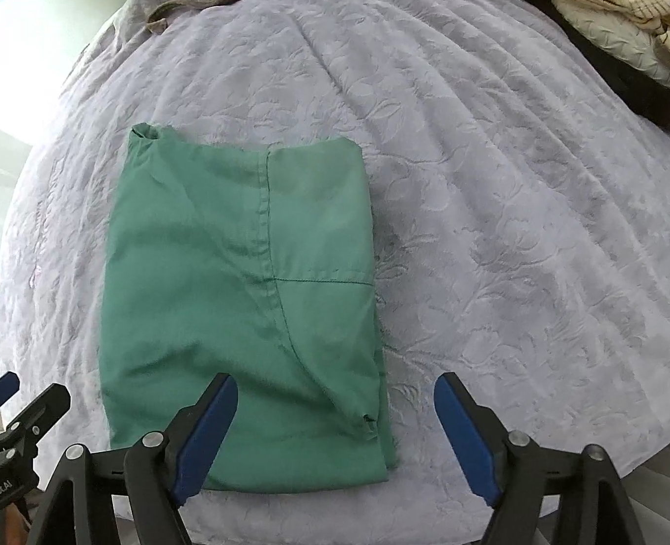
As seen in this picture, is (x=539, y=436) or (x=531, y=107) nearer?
(x=539, y=436)

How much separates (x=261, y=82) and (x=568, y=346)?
0.42m

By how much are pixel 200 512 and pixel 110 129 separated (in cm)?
52.4

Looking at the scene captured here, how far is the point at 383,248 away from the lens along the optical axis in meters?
0.25

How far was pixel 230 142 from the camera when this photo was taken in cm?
28.5

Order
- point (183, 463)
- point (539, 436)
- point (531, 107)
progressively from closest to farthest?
point (183, 463)
point (539, 436)
point (531, 107)

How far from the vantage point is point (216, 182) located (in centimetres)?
26.4

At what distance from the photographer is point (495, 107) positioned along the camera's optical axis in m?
0.27

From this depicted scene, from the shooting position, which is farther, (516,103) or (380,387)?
(516,103)

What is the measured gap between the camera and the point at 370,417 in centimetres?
18.7

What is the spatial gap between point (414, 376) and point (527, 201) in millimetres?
189

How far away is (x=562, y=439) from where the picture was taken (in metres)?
0.18

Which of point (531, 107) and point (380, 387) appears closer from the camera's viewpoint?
point (380, 387)

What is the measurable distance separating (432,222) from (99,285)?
350mm

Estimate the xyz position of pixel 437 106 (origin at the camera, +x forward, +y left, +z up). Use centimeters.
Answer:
(26.9, -10.6, 17.4)

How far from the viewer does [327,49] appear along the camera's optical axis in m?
0.31

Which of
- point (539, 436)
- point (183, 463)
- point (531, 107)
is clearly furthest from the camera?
point (531, 107)

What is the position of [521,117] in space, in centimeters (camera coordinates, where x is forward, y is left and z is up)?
(25.8, -20.5, 17.7)

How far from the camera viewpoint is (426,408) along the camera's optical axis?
0.21 metres

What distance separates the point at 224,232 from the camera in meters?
0.25

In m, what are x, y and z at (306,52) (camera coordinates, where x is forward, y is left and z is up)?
(0.312, 0.036, 0.282)

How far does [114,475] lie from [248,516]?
8.77 inches

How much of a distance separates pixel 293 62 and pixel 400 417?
15.79 inches
